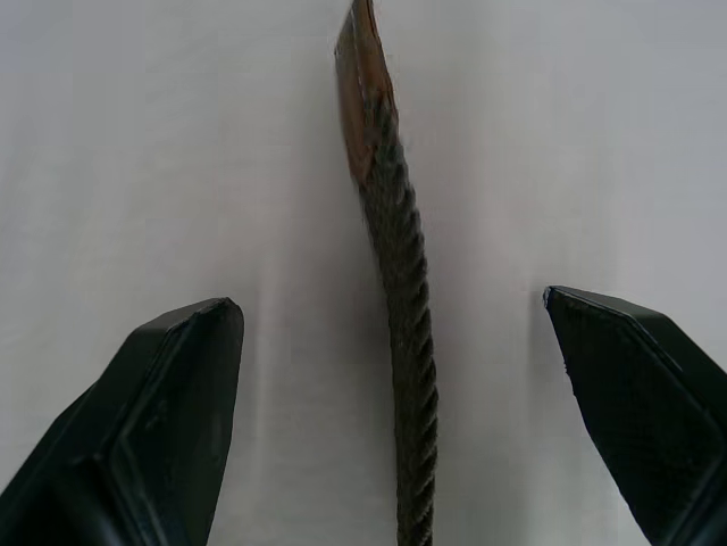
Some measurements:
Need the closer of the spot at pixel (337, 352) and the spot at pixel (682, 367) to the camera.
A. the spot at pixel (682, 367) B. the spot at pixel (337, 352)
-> A
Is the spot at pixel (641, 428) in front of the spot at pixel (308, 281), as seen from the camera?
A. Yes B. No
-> A
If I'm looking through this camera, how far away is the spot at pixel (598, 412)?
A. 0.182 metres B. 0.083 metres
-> B
